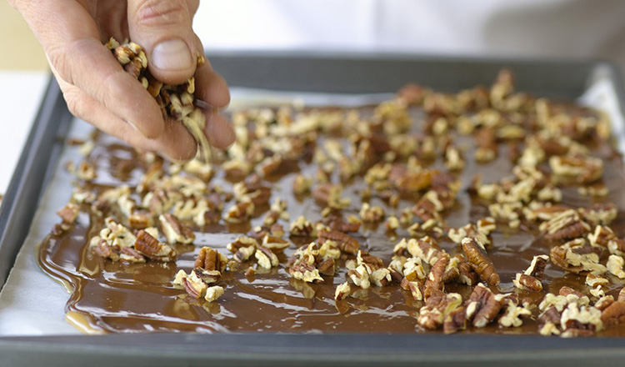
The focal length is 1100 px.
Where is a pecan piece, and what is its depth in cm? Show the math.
Pixel: (577, 257)
Opposite edges: (551, 250), (605, 267)
Size in pixels = √((605 − 551)² + (267 − 250)²) = 57 px
Real size ≈ 2.2 cm
Distance from the camera = focal length × real size ÷ size in pixels = 1100 × 2.2 ÷ 57 = 42.5 cm
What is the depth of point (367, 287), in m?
0.41
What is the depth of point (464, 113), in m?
0.56
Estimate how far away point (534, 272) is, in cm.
42.2
